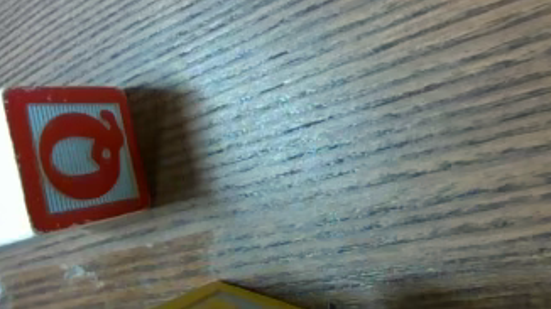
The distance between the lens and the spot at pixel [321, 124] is 10.4 centimetres.
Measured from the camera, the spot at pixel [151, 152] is 13.1 centimetres away.
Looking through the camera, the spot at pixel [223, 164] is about 11.9 centimetres away.
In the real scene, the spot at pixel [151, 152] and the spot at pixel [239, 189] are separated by 2.6 centimetres, point to point.
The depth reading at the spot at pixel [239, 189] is 11.8 centimetres.
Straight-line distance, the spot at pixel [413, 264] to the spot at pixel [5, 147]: 8.0 centimetres.
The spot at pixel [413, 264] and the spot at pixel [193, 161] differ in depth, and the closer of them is the spot at pixel [413, 264].
